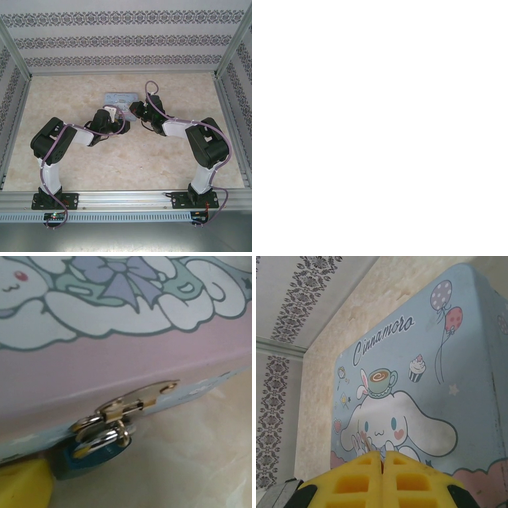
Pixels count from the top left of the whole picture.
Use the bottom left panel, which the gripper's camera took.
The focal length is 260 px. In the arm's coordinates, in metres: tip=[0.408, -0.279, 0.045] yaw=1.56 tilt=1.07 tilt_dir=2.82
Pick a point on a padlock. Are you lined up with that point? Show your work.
Padlock: pixel (92, 451)
Spot straight below the gripper: (130, 484)
Gap right in the image ~ -0.026 m
Gap up in the image ~ 0.005 m
Image right, in the arm's axes = (cos(yaw), sin(yaw)) = (cos(1.56), sin(1.56)) = (0.011, 1.000)
Image up, in the arm's axes = (-sin(yaw), cos(yaw)) = (-1.000, 0.011)
Move = gap right * image right + gap up * image up = -0.026 * (0.011, 1.000) + 0.005 * (-1.000, 0.011) = (-0.005, -0.026) m
Goal = tip + move = (0.408, -0.279) + (-0.005, -0.026) = (0.403, -0.305) m
Distance to move = sqrt((-0.005)**2 + (-0.026)**2) = 0.026 m
Lined up (within 0.02 m)? 0.026 >= 0.02, so no
